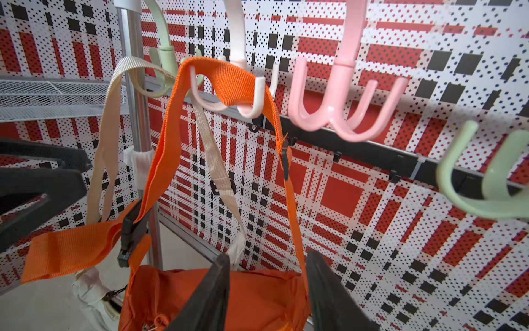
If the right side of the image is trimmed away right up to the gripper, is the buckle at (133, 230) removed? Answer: no
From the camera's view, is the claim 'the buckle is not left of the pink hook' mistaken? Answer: yes
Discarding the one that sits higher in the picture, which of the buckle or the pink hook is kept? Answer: the buckle
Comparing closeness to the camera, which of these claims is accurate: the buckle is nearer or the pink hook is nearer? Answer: the pink hook is nearer
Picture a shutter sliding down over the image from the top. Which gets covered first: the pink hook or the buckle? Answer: the pink hook
